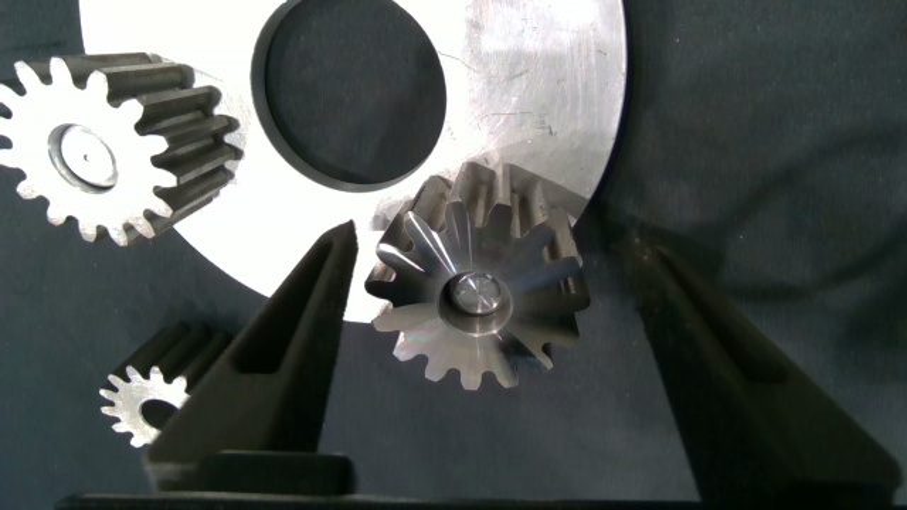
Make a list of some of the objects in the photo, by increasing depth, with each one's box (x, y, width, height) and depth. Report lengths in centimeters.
metal gear: [0, 54, 240, 191]; 9.9 cm
metal gear: [366, 163, 224, 227]; 10.6 cm
silver metal ring: [81, 0, 545, 296]; 11.1 cm
metal gear: [99, 324, 131, 124]; 14.4 cm

